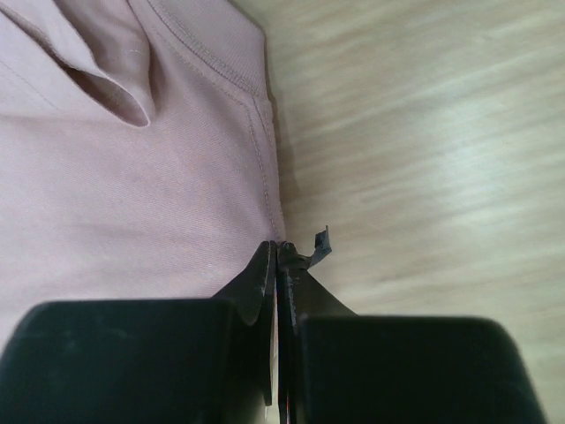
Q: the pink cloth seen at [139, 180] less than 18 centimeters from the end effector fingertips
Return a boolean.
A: True
